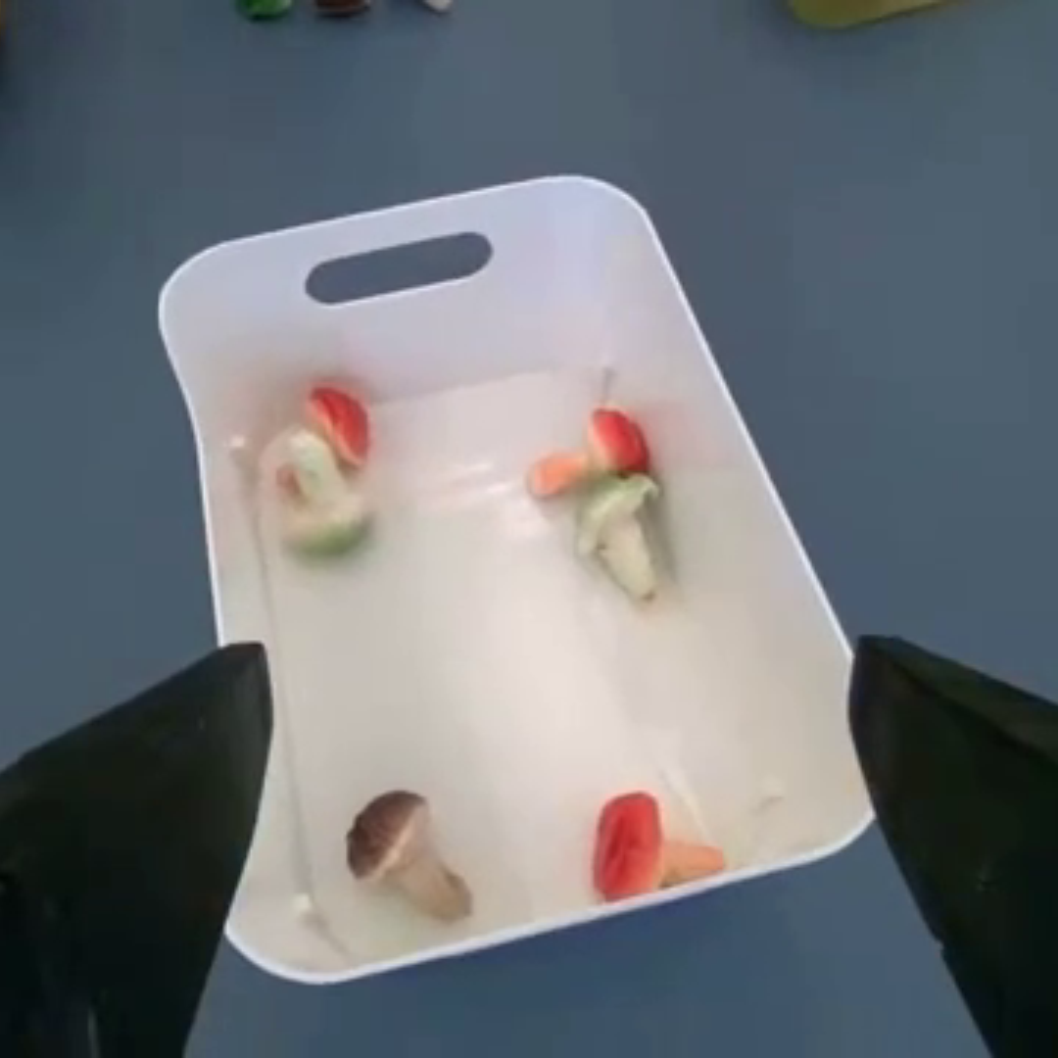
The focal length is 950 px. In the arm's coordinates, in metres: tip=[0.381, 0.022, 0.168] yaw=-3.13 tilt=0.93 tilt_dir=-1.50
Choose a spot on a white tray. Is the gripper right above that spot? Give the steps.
White tray: pixel (495, 559)
Where the gripper would land: (557, 938)
Error right in the image ≈ -0.014 m
Error up in the image ≈ 0.110 m
Image right, in the arm's axes = (cos(yaw), sin(yaw)) = (cos(-3.13), sin(-3.13)) = (-1.000, -0.012)
Image up, in the arm's axes = (-sin(yaw), cos(yaw)) = (0.012, -1.000)
Move = error right · image right + error up · image up = -0.014 · (-1.000, -0.012) + 0.110 · (0.012, -1.000) = (0.015, -0.110) m
New position = tip + move = (0.381, 0.022) + (0.015, -0.110) = (0.396, -0.088) m
Length of the move = √(0.015² + (-0.110)²) = 0.111 m
Lined up (within 0.02 m)? 0.111 ≥ 0.02, so no
